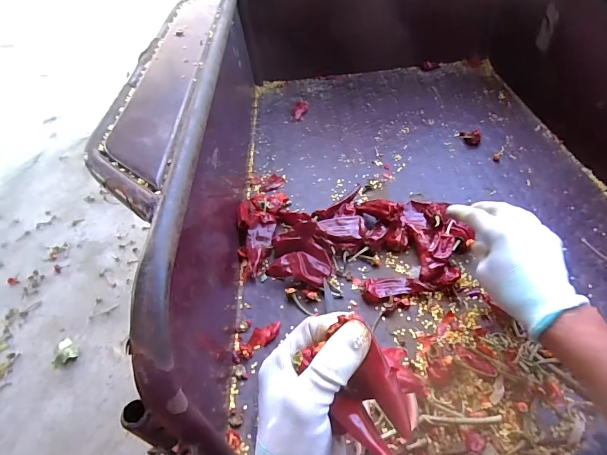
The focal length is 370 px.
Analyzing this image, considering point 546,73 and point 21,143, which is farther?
point 21,143

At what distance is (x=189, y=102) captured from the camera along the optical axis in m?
0.368

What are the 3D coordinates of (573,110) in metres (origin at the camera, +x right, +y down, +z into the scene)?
(0.434, -0.189, 0.576)

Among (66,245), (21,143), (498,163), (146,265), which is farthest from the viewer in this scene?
(21,143)

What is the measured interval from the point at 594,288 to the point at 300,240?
1.167ft

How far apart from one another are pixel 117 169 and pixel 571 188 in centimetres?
58.8

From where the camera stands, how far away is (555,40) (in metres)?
0.579

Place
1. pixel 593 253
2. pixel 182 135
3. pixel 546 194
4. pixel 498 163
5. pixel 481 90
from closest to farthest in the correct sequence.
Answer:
pixel 182 135 → pixel 593 253 → pixel 546 194 → pixel 498 163 → pixel 481 90

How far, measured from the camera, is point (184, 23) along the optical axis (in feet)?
1.746

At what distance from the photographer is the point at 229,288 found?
0.494m

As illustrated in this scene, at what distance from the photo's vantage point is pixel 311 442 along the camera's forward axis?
219mm

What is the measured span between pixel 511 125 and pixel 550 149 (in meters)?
0.087

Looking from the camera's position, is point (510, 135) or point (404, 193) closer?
point (404, 193)

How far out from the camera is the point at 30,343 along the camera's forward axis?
0.948 metres

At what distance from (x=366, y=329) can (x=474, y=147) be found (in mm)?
512

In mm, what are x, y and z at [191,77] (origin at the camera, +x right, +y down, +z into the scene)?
(-117, -158, 403)

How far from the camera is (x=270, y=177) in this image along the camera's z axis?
62.1 centimetres

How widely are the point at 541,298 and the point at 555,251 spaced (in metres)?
0.073

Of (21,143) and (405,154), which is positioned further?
(21,143)

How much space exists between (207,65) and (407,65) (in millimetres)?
609

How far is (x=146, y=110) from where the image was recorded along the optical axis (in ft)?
1.202

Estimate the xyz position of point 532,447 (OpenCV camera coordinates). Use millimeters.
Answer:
(203, 195, 319)

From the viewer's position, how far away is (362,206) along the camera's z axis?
1.735 ft
